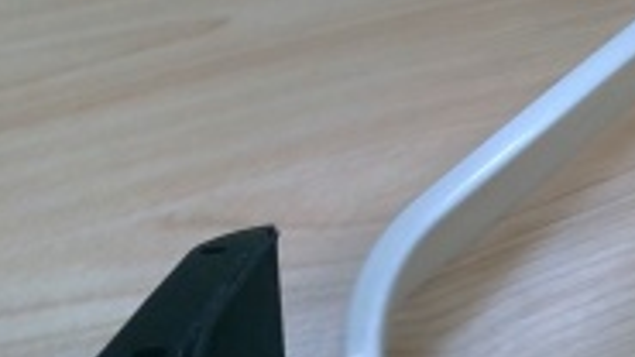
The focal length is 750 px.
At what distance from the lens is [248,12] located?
0.204m

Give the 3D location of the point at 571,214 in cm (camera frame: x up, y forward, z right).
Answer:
(-0.8, 16.0, 5.7)

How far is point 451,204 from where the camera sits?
14.5cm

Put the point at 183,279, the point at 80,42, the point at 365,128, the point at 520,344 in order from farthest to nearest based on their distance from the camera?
the point at 80,42, the point at 365,128, the point at 520,344, the point at 183,279

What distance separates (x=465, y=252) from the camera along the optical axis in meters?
0.157

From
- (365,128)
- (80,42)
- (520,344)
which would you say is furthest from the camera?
(80,42)

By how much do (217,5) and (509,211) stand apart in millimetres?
97

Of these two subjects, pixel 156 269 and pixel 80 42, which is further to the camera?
pixel 80 42

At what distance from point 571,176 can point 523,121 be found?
25mm

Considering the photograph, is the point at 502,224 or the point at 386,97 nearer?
the point at 502,224

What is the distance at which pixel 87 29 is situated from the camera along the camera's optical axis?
20.5cm

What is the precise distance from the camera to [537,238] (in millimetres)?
157

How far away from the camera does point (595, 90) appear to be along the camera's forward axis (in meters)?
0.154

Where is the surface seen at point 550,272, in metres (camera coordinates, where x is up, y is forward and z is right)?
(-0.020, 0.152, 0.050)

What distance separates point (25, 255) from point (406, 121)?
8.9 cm

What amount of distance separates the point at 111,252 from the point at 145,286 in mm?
12

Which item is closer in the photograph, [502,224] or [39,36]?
[502,224]

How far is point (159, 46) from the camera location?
20.0 cm

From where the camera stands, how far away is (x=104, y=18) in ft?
0.679

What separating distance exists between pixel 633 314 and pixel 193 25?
0.428 ft

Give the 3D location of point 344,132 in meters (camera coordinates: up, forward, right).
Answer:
(0.011, 0.179, 0.007)

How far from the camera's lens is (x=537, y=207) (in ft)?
0.530

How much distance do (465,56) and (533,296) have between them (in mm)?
69
